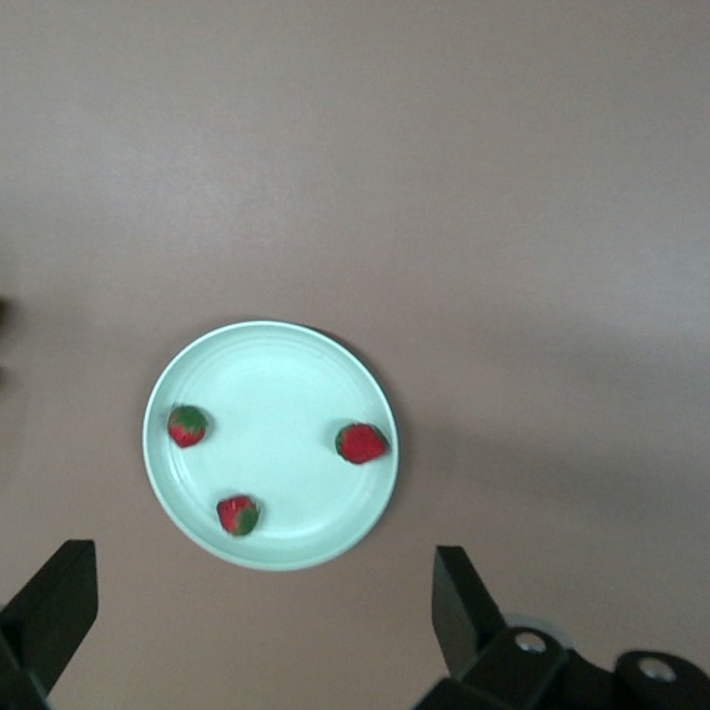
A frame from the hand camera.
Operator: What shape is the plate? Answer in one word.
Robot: Round
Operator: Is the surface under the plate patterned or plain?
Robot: Plain, with no pattern
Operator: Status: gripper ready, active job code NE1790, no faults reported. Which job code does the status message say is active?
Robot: The active job code is NE1790.
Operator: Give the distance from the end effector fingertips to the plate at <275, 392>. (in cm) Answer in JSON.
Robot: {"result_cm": 29.2}
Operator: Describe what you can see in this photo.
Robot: A pale mint-green plate holding three strawberries sits on a plain brownish-grey surface. Two black gripper fingers reach in from the bottom corners, and small dark blurry shapes show at the left edge.
